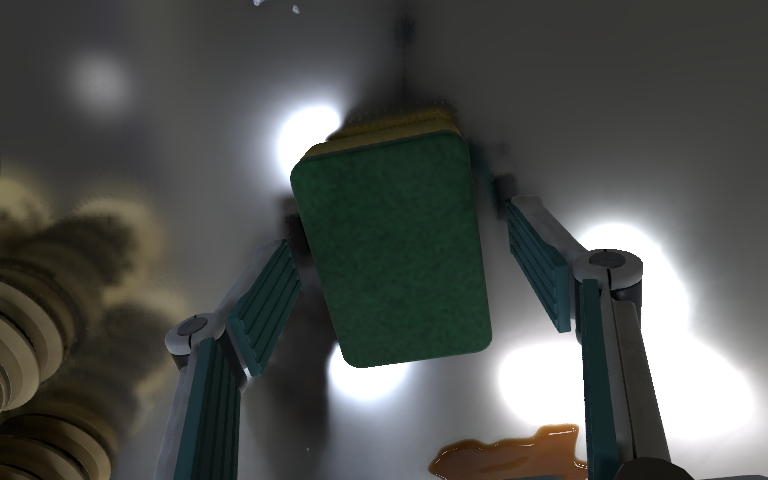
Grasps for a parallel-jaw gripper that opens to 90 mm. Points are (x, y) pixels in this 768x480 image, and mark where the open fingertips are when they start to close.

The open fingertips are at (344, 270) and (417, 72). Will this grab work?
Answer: No

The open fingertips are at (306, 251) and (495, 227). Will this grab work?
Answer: Yes

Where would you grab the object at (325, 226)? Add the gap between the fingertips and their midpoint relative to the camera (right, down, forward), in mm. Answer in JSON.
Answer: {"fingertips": [[303, 255], [499, 222]], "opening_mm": 87, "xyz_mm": [6, 0, 192]}

